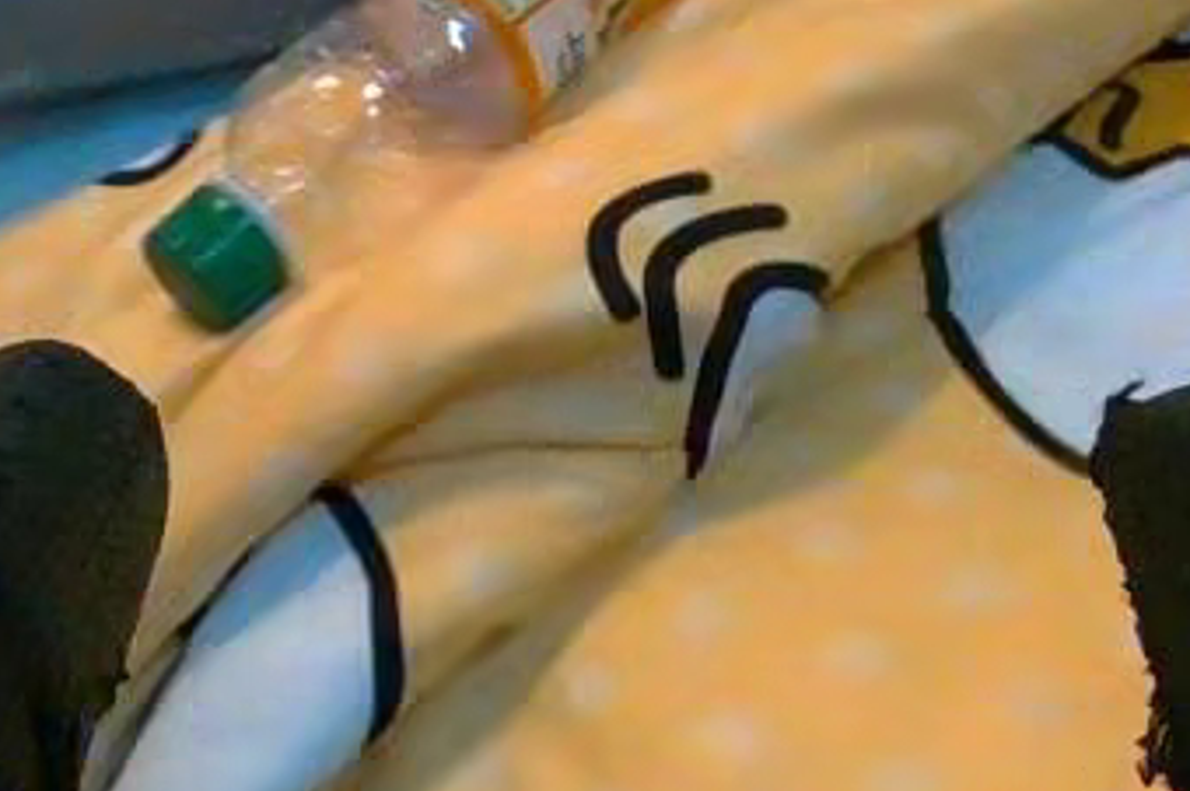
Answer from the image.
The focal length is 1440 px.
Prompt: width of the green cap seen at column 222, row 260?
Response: 2.7 cm

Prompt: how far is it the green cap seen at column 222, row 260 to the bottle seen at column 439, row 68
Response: 7.6 cm

